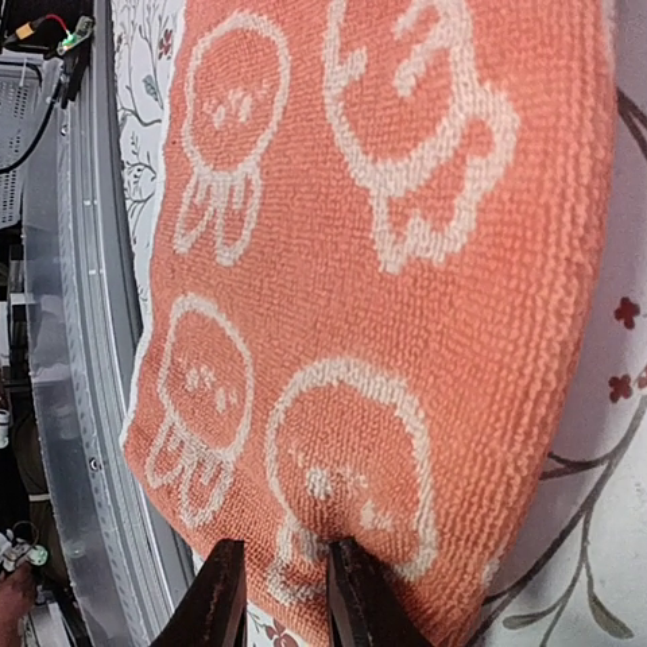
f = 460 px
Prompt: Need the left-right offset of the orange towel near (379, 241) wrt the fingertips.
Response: Probably 14 mm right.

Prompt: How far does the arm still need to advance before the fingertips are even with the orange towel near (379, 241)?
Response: Around 8 mm to go.

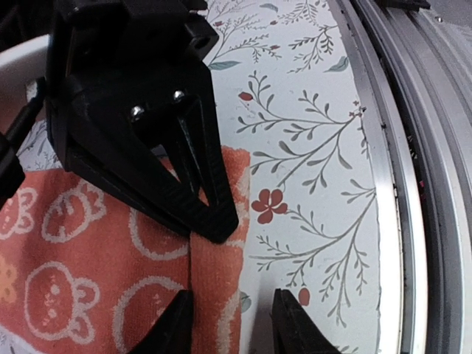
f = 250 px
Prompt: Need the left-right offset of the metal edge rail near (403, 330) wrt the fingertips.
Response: Probably 94 mm right.

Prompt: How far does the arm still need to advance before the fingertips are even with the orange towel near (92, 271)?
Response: Around 19 mm to go.

